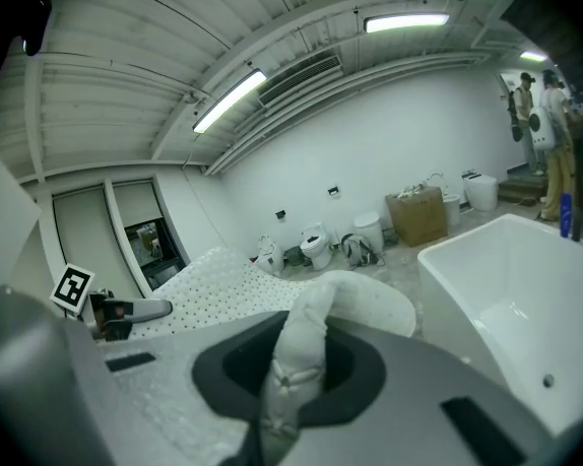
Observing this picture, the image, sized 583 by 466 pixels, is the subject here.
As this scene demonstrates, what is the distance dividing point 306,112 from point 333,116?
488 mm

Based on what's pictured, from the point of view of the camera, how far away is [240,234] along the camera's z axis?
3363 millimetres

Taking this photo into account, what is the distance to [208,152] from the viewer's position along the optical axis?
2.777 metres

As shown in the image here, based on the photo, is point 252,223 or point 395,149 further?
point 252,223

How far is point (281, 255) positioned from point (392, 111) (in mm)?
3341

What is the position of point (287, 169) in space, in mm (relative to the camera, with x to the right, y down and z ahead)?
(-71, -1222, 2814)

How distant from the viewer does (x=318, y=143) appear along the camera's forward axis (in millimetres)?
2504

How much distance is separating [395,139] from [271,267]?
10.198 feet

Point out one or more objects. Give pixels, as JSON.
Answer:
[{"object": "bath mat", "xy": [219, 291]}]

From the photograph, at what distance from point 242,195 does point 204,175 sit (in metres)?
0.924

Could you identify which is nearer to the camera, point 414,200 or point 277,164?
point 414,200

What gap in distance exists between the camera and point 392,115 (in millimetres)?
1942

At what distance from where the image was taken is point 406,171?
2124 millimetres

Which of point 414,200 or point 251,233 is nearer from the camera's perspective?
point 414,200

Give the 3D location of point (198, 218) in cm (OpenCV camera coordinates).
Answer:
(-170.5, -26.9, 258.4)

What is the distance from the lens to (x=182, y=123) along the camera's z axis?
5.588 ft

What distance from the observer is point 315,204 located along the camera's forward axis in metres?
2.828

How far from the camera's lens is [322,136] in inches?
96.25
